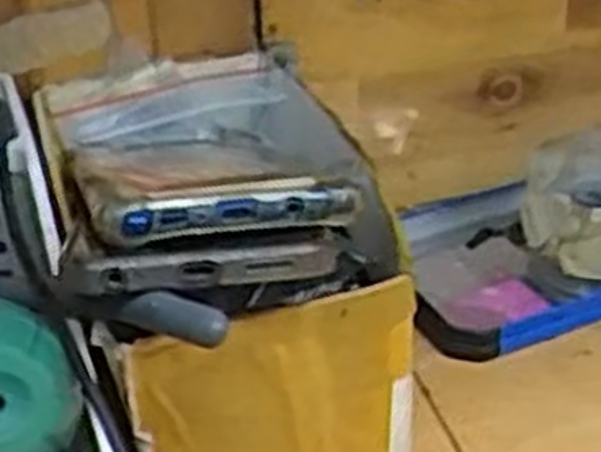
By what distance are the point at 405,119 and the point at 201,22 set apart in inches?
4.26

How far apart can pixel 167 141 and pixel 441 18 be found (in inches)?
5.12

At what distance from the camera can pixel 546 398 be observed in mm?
472

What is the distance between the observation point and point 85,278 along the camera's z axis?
1.157 feet

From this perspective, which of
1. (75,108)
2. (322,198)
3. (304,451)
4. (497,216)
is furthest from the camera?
(497,216)

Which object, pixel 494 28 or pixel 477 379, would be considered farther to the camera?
pixel 494 28

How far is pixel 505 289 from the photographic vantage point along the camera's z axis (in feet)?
1.742

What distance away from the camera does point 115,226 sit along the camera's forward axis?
1.200 ft

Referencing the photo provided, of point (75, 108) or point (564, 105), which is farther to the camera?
point (564, 105)

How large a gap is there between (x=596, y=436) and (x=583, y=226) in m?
0.089

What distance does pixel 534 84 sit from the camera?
568 mm

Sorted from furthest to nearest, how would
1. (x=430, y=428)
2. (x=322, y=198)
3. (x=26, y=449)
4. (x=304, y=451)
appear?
1. (x=430, y=428)
2. (x=304, y=451)
3. (x=322, y=198)
4. (x=26, y=449)

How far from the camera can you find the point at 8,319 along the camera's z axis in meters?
0.360

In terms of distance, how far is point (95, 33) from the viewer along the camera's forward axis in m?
0.506

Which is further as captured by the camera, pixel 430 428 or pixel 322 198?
pixel 430 428

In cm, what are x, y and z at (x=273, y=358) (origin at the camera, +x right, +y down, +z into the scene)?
(-0.8, 4.1, 38.7)

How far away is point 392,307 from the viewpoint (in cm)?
39.2

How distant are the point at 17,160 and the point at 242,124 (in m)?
0.116

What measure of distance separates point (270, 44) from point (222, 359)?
18.5 cm

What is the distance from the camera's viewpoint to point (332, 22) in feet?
1.748

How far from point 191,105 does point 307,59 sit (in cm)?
5.9

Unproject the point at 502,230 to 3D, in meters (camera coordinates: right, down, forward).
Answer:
(0.093, 0.002, 0.565)

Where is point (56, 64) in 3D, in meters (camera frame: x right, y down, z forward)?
(-0.097, -0.064, 0.511)
